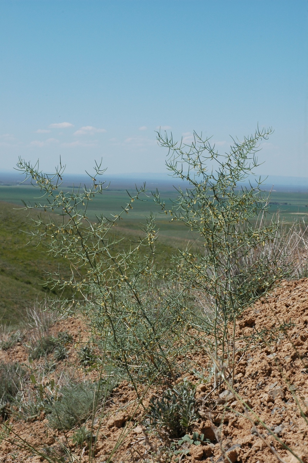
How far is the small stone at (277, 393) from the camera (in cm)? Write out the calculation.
Edges: (267, 393), (284, 393)
True size ≈ 11.5 cm
Size in the image = 284 − 267 = 17 px
Focal length ≈ 390 px
Distance = focal length × true size ÷ size in the image = 390 × 11.5 ÷ 17 = 263.8 cm
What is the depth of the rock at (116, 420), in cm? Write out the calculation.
Edges: (107, 427), (128, 414)
True size ≈ 20.1 cm
Size in the image = √((128 − 107)² + (427 − 414)²) = 25 px
Distance = focal length × true size ÷ size in the image = 390 × 20.1 ÷ 25 = 313.6 cm
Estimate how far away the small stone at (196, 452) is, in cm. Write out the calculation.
Edges: (198, 445), (198, 460)
True size ≈ 9.3 cm
Size in the image = 460 − 445 = 15 px
Distance = focal length × true size ÷ size in the image = 390 × 9.3 ÷ 15 = 241.8 cm
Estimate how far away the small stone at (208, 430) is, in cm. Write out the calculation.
Edges: (204, 421), (211, 441)
True size ≈ 14.2 cm
Size in the image = √((211 − 204)² + (441 − 421)²) = 21 px
Distance = focal length × true size ÷ size in the image = 390 × 14.2 ÷ 21 = 263.7 cm
